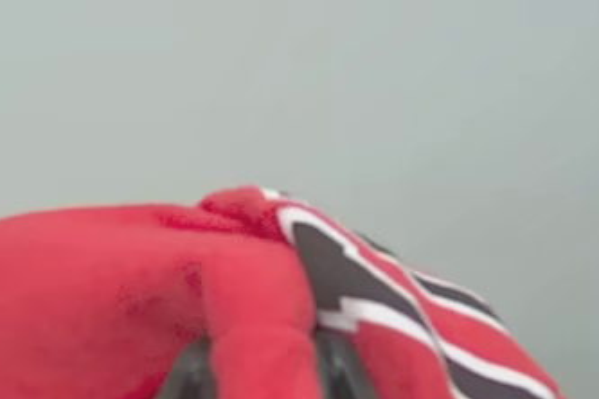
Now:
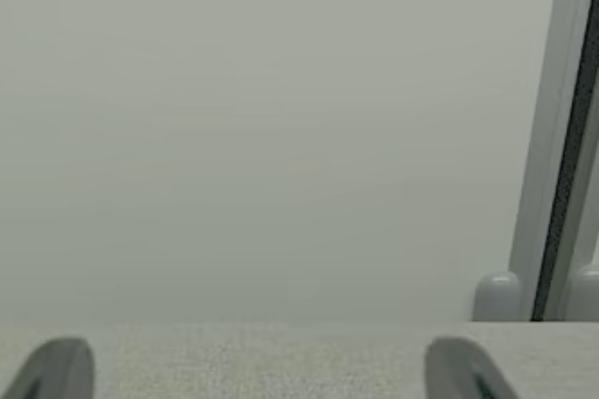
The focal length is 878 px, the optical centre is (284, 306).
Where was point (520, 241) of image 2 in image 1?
out of view
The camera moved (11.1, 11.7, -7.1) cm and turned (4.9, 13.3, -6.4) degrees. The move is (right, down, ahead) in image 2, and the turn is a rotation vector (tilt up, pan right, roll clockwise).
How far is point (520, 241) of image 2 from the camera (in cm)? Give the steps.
Match in image 1: out of view, so can't triangulate
Depth by eye ≈ 72.8 cm
